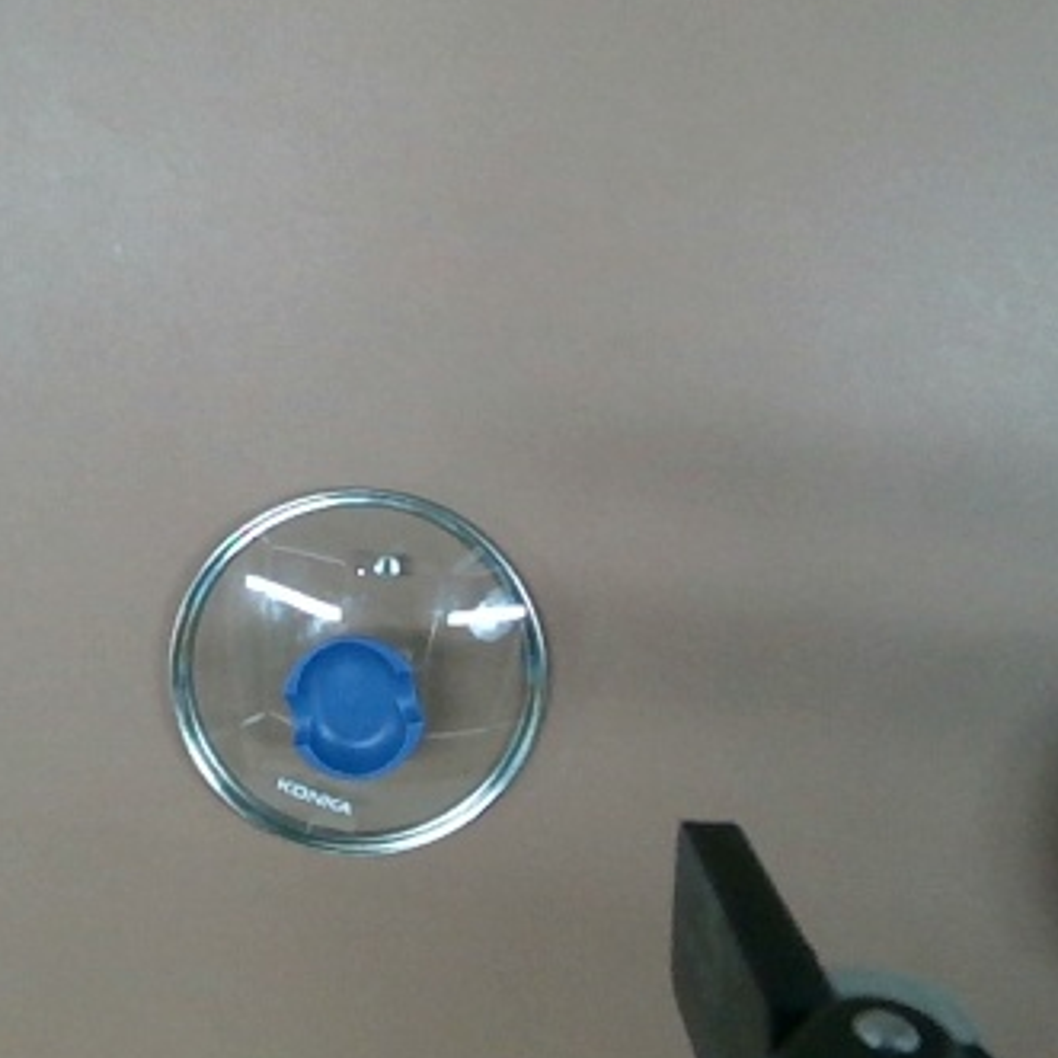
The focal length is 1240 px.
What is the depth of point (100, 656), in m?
0.574
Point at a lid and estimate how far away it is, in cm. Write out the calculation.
Pixel: (362, 666)
Endpoints: (174, 671), (544, 671)
Apparent span = 544 - 174 = 370 px
Real span ≈ 17.1 cm
Distance = focal length * real span / apparent span = 1240 * 17.1 / 370 = 57.3 cm
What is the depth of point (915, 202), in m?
0.553
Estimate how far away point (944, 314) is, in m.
0.558
